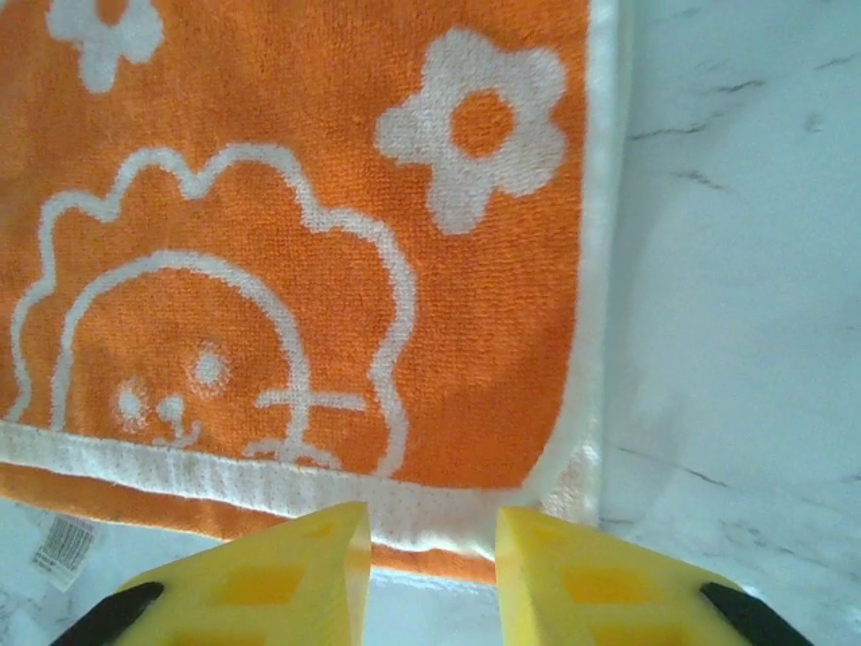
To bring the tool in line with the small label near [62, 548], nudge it left.
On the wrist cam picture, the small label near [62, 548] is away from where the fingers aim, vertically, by 3.6 inches down.
